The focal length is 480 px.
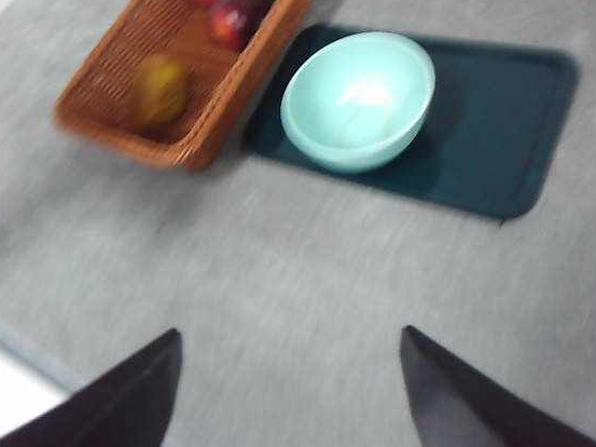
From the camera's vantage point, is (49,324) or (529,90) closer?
(529,90)

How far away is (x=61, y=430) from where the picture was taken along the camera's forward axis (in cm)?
7.6

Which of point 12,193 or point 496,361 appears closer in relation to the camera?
point 496,361

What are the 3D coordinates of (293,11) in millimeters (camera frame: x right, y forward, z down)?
(-4, 498, -216)

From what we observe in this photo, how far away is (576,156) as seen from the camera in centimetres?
37.8

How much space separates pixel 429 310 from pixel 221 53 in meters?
0.360

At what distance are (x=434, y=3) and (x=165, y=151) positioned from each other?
30.3cm

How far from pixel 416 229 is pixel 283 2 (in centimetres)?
25.1

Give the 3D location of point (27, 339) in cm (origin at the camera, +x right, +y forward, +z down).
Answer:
(-25.5, 45.4, 10.9)

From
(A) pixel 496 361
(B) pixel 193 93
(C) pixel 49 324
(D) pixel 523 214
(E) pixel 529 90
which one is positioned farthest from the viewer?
(B) pixel 193 93

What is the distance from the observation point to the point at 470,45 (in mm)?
447

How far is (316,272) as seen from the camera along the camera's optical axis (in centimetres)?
39.9

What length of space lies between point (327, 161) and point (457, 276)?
136mm

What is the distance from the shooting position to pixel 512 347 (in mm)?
333

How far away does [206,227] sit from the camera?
451 mm

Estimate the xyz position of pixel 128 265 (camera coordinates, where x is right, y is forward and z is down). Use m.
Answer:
(-0.160, 0.458, 0.039)

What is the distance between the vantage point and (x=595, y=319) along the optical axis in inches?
12.82

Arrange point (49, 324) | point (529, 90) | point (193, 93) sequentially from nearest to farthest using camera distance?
point (529, 90) < point (49, 324) < point (193, 93)

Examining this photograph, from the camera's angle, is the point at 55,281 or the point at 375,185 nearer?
the point at 375,185

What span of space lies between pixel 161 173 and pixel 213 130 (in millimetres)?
86

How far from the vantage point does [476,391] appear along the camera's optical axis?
88mm

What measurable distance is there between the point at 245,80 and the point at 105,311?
252mm

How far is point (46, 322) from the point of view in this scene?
457 millimetres
